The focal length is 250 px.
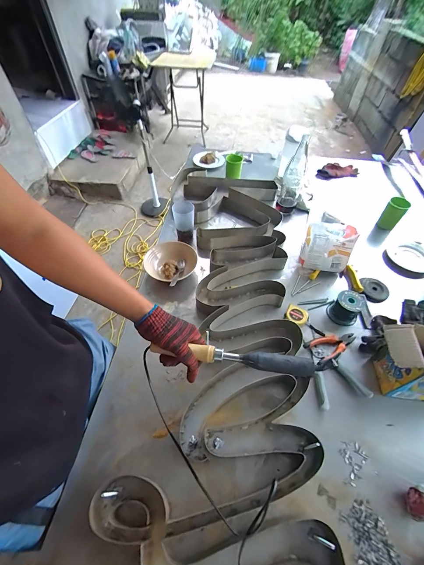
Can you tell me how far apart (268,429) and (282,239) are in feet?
1.94

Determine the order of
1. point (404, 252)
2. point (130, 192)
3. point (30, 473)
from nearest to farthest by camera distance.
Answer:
point (30, 473) → point (404, 252) → point (130, 192)

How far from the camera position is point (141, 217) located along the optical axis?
220.9 centimetres

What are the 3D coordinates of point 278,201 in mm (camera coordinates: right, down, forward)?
(282, -343, 1070)

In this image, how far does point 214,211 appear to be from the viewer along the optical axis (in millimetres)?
1060

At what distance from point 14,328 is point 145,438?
0.40 metres

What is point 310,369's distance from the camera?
0.43m

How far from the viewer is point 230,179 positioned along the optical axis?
3.678 feet

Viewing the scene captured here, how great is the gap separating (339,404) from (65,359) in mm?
578

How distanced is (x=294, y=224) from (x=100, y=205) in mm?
1846

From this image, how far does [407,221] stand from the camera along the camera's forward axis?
103.1cm

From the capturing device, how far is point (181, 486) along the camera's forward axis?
0.48 meters

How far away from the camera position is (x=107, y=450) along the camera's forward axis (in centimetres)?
53.3

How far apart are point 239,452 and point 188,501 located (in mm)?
128

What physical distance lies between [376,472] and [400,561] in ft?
0.40

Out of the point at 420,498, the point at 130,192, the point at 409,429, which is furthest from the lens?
the point at 130,192

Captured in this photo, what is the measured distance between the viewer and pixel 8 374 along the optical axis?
0.26 metres

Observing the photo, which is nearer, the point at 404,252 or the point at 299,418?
the point at 299,418

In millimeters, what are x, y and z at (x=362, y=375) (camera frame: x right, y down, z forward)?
(386, 237, 646)

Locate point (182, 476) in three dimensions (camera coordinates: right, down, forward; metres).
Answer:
(-0.058, 0.381, 0.495)

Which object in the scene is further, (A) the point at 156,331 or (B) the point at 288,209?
(B) the point at 288,209

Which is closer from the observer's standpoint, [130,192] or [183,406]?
[183,406]

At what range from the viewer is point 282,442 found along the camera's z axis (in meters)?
0.54
